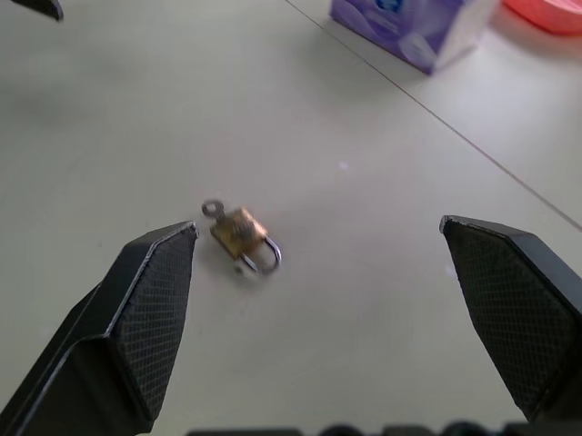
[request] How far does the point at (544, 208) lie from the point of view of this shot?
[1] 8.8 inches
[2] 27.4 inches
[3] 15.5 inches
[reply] 1
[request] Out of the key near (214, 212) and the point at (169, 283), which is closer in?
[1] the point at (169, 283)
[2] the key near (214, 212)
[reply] 1
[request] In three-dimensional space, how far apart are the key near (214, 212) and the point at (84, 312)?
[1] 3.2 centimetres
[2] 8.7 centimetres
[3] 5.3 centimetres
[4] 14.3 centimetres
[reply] 4
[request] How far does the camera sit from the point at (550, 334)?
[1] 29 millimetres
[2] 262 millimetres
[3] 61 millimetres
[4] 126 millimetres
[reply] 3
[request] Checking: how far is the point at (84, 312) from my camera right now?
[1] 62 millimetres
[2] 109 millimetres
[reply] 1
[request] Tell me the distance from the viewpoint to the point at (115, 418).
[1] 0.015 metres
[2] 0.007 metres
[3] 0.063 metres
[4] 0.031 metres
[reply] 3
